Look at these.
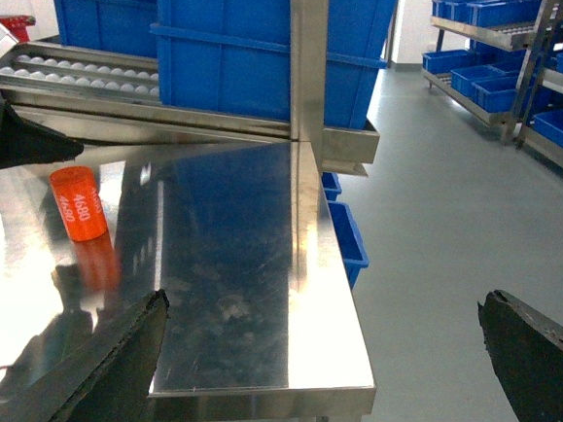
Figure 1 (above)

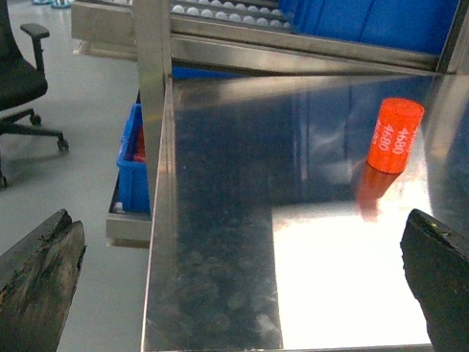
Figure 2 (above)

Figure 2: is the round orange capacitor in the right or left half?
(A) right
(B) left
A

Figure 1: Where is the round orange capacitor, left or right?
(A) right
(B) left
B

